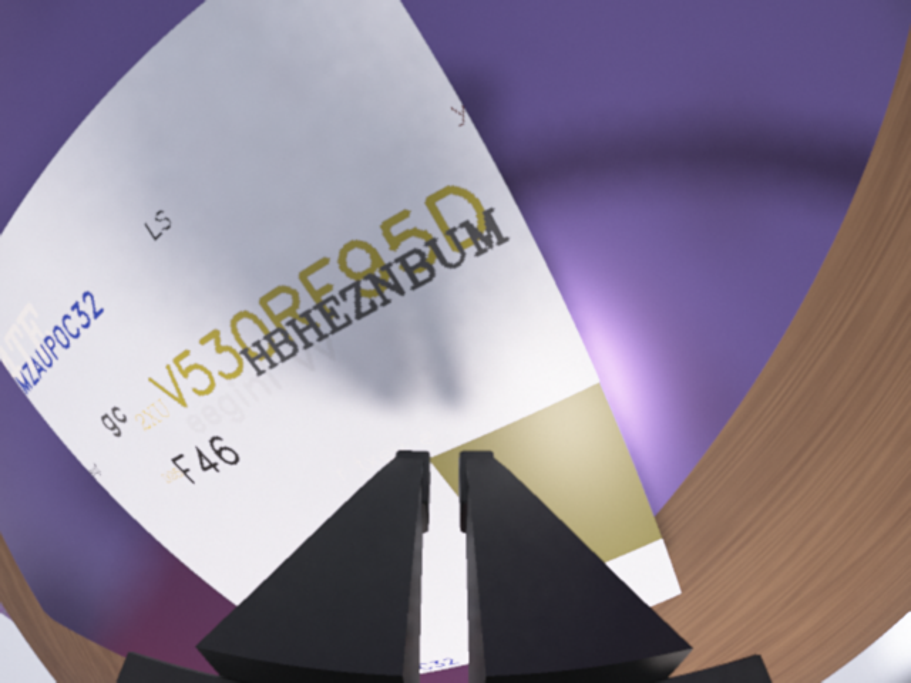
left or right of the jaws: the book
Left

To grab the surface at (708, 588), do I steer left or right?
Right

I need the offset from my fingertips to the surface at (847, 253) along my own left/right, up/down and forward/back axes.
122 mm right, then 44 mm up, then 29 mm forward

